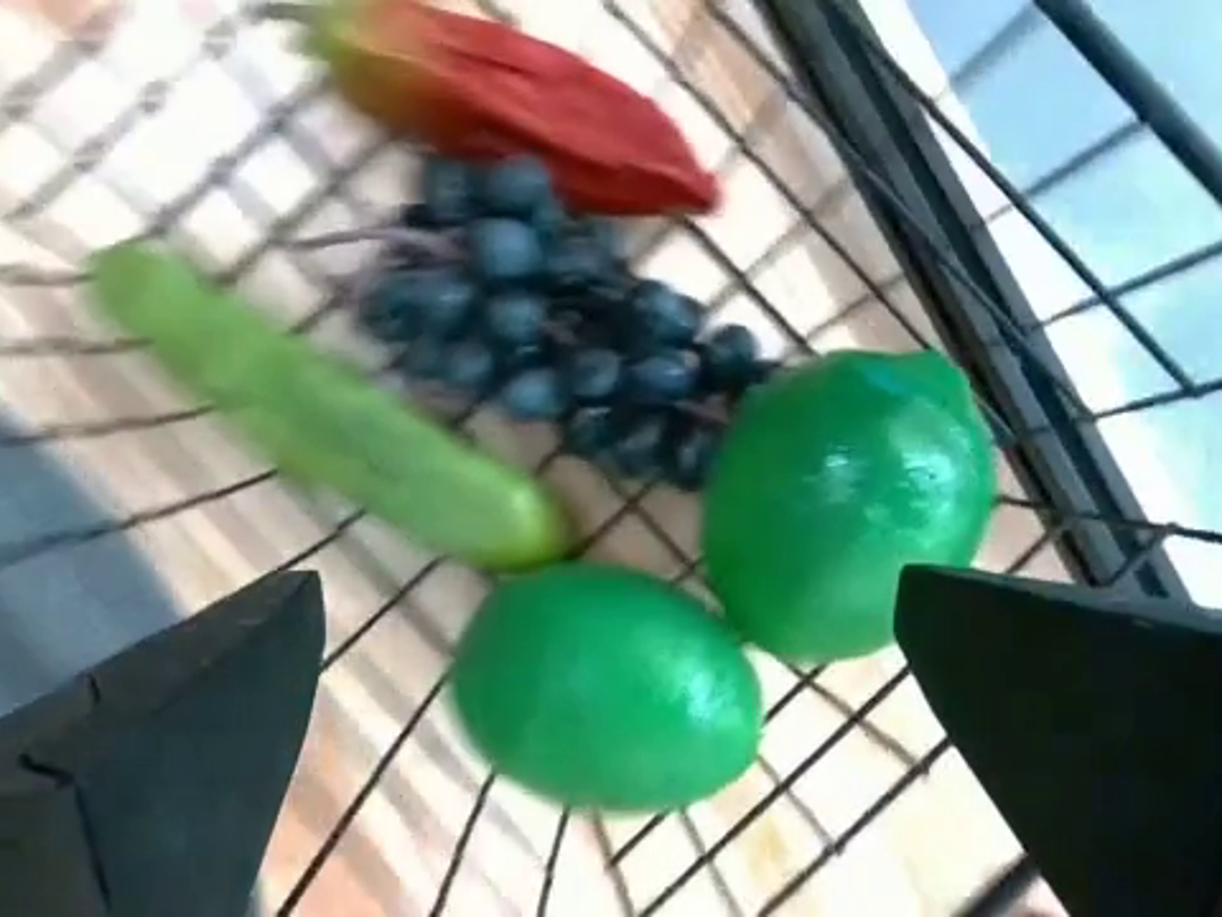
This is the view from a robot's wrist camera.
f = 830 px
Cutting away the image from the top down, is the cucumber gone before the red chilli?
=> no
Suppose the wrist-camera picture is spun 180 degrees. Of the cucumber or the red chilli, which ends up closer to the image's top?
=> the cucumber
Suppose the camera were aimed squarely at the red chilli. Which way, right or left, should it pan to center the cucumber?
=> left
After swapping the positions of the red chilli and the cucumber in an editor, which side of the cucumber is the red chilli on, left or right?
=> left
